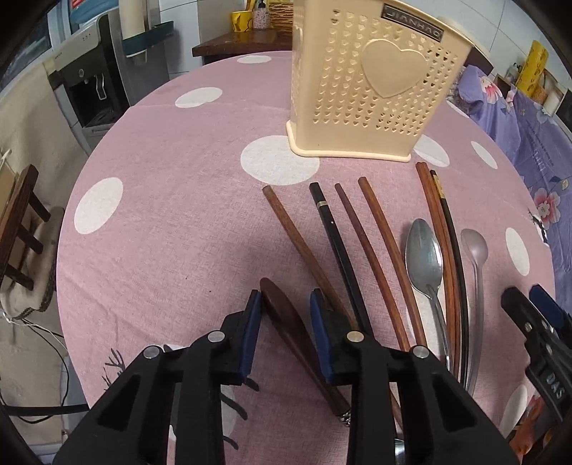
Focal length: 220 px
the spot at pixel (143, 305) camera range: 0.118 meters
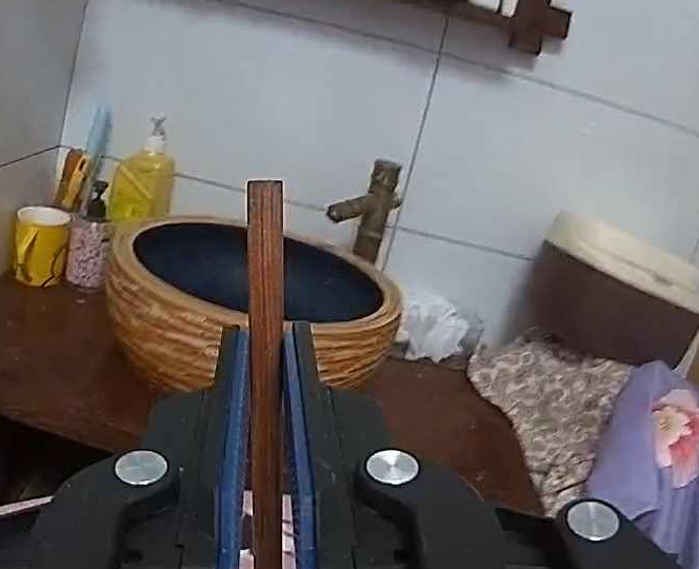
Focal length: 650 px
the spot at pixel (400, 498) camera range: 0.079 meters
